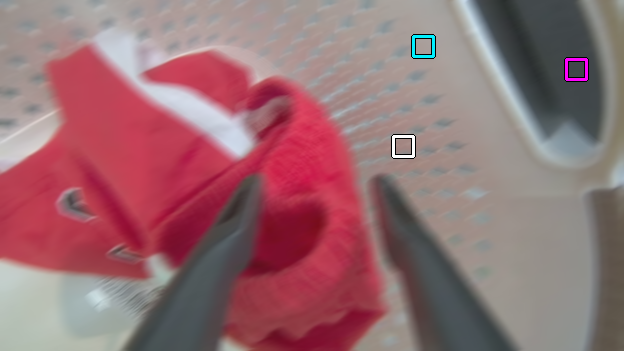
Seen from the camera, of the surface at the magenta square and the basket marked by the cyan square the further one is the surface at the magenta square.
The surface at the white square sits 14.6 cm from the camera.
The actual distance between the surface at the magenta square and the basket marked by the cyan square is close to 22.2 cm.
